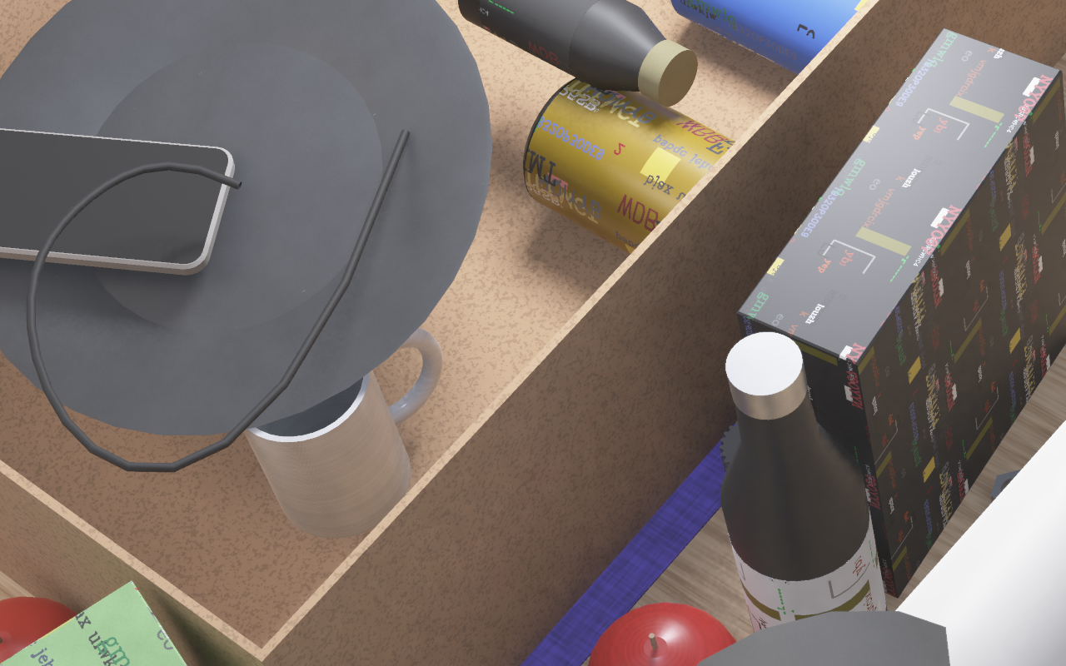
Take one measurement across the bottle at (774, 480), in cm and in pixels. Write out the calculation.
True size ≈ 5.7 cm
Edges: (721, 490), (858, 465)
Apparent size = √((858 − 721)² + (490 − 465)²) = 139 px
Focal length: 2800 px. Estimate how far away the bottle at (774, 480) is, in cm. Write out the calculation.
Distance = focal length × true size ÷ apparent size = 2800 × 5.7 ÷ 139 = 114.8 cm
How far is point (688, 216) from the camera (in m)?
1.23
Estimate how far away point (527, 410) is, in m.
1.20
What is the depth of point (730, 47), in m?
1.49
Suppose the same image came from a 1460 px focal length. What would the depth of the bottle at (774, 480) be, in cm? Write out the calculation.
Distance = focal length × true size ÷ apparent size = 1460 × 5.7 ÷ 139 = 59.9 cm
